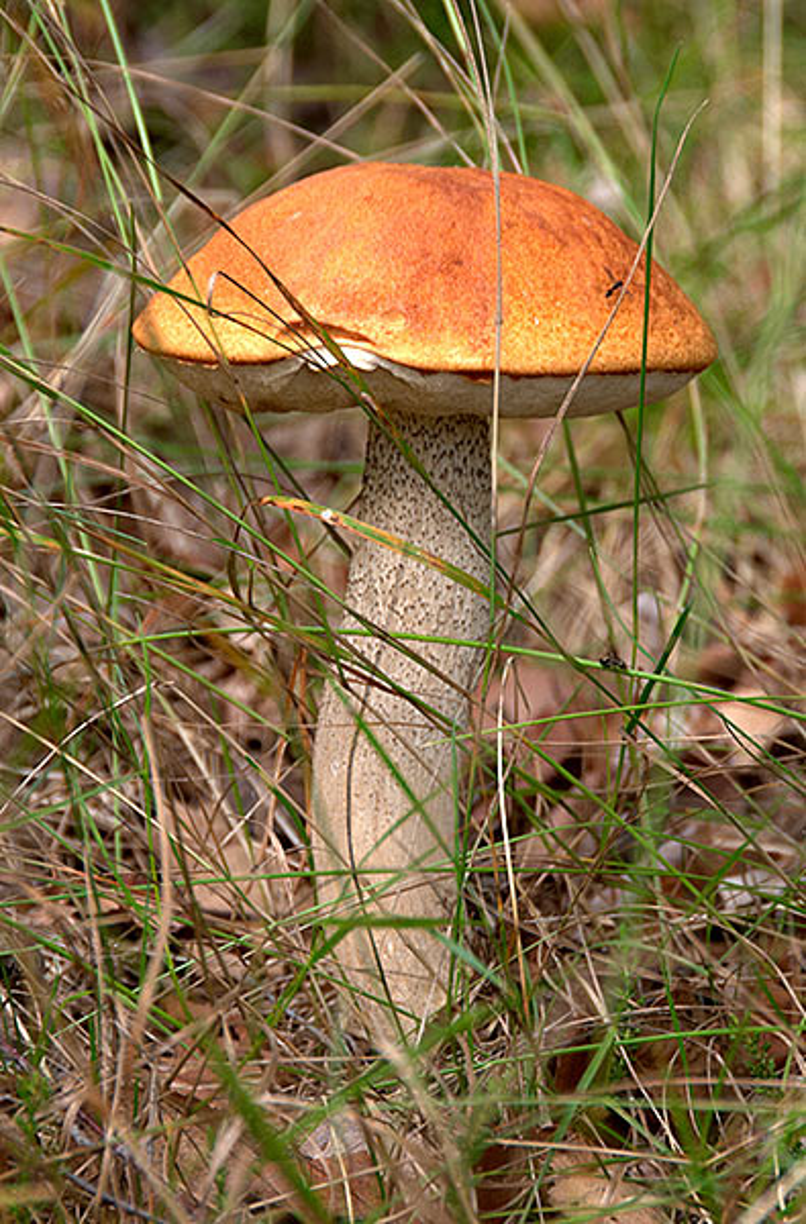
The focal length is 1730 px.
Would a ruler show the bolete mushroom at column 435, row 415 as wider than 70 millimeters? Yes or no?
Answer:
yes
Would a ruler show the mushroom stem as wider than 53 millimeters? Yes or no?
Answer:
no
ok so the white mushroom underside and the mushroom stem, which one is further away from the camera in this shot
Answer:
the mushroom stem
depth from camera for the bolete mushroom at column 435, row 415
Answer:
363 millimeters
